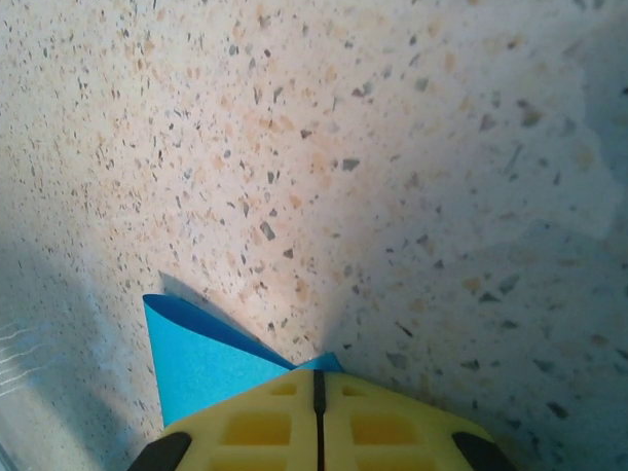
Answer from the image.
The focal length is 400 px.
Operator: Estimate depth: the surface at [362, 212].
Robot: 7.6 cm
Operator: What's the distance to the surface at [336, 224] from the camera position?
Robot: 8.0 cm
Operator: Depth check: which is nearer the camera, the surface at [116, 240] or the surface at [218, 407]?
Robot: The surface at [218, 407]
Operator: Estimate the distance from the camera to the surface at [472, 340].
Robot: 6.8 cm
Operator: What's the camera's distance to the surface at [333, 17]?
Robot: 7.0 cm
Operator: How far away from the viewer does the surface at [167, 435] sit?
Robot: 6.2 cm
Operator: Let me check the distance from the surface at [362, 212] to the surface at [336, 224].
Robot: 0.7 cm
